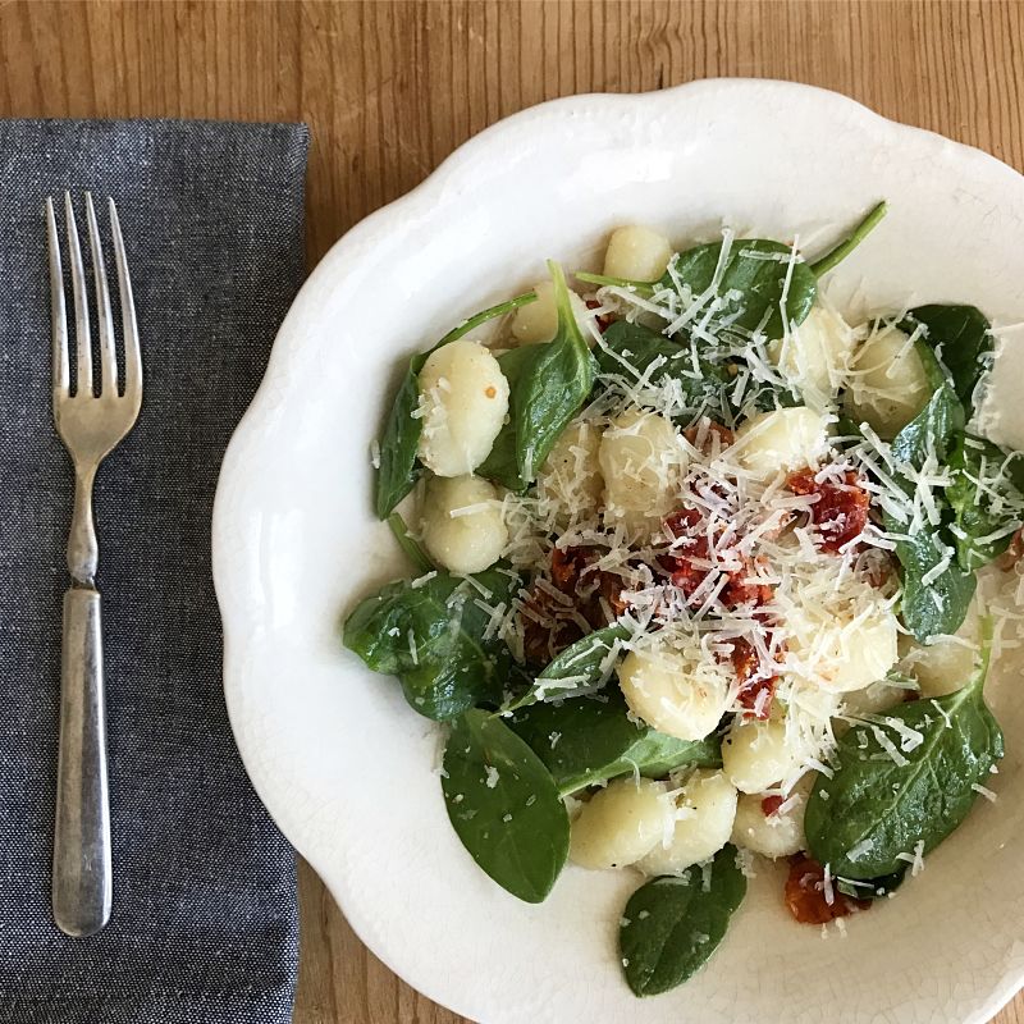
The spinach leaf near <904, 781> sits 16.3 inches from the camera.
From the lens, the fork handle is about 17.2 inches away.
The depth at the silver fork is 17.3 inches.
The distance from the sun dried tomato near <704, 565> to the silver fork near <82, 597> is 6.7 inches.
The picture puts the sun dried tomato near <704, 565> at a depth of 15.4 inches.
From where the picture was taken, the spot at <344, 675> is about 16.5 inches away.
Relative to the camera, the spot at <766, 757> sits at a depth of 16.0 inches.
